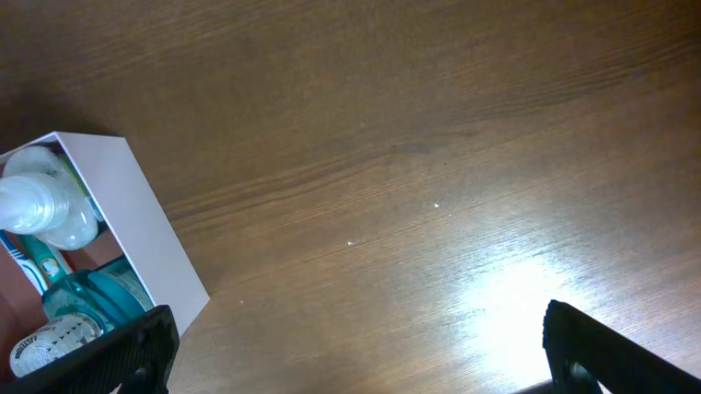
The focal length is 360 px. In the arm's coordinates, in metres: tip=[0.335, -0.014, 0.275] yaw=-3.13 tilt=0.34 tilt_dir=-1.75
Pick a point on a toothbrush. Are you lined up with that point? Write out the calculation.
Toothbrush: pixel (33, 274)
Going straight down, the gripper lands at: (330, 202)
Error right in the image ≈ -0.286 m
Error up in the image ≈ -0.067 m
Image right, in the arm's axes = (cos(yaw), sin(yaw)) = (cos(-3.13), sin(-3.13)) = (-1.000, -0.012)
Image up, in the arm's axes = (-sin(yaw), cos(yaw)) = (0.012, -1.000)
Move = error right × image right + error up × image up = -0.286 × (-1.000, -0.012) + (-0.067) × (0.012, -1.000) = (0.285, 0.070) m
Target = tip + move = (0.335, -0.014) + (0.285, 0.070) = (0.620, 0.056) m
Distance to move = √(0.285² + 0.070²) = 0.293 m
Lined up (within 0.02 m)? 0.293 ≥ 0.02, so no
